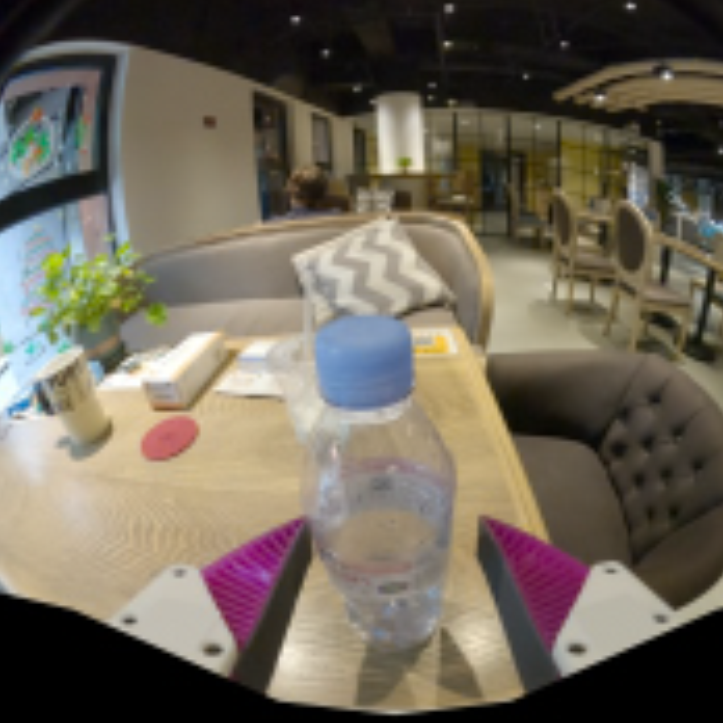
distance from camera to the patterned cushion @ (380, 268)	126.0 centimetres
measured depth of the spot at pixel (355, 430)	11.6 centimetres
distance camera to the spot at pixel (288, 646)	19.7 centimetres
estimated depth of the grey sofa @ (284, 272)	156.5 centimetres
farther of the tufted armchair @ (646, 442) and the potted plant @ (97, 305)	the potted plant
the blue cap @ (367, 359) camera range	10.1 centimetres
